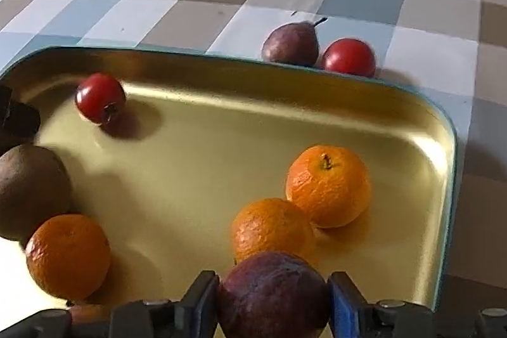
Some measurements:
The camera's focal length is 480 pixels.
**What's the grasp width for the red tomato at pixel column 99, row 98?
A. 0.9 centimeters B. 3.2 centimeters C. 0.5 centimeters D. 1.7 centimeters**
B. 3.2 centimeters

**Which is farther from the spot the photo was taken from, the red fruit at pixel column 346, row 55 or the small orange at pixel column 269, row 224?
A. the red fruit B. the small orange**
A. the red fruit

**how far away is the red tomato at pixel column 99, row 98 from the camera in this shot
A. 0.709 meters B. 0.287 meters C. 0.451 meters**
B. 0.287 meters

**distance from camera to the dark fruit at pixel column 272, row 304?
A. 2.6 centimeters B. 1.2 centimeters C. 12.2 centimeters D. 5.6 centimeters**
C. 12.2 centimeters

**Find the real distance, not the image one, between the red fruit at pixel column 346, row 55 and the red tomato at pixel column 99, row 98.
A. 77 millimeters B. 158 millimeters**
B. 158 millimeters

